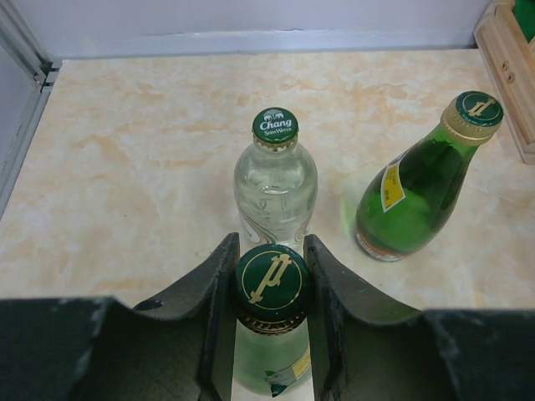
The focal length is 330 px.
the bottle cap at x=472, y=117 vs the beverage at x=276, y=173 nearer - the bottle cap
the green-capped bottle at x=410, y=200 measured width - 4.9 centimetres
